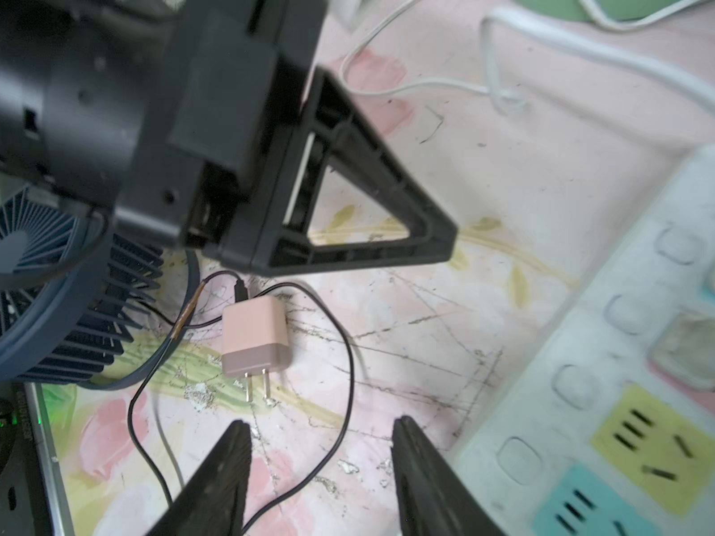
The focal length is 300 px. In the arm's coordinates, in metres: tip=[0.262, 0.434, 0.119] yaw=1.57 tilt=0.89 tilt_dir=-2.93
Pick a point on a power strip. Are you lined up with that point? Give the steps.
Power strip: at (609, 414)
Spot straight below the gripper: (362, 419)
Offset right in the image ≈ 0.120 m
Offset up in the image ≈ 0.005 m
Image right, in the arm's axes = (cos(yaw), sin(yaw)) = (cos(1.57), sin(1.57)) = (0.001, 1.000)
Image up, in the arm's axes = (-sin(yaw), cos(yaw)) = (-1.000, 0.001)
Move = offset right * image right + offset up * image up = 0.120 * (0.001, 1.000) + 0.005 * (-1.000, 0.001) = (-0.005, 0.120) m
New position = tip + move = (0.262, 0.434) + (-0.005, 0.120) = (0.257, 0.554) m
Length of the move = sqrt((-0.005)^2 + 0.120^2) = 0.120 m
Lined up (within 0.02 m)? 0.120 >= 0.02, so no
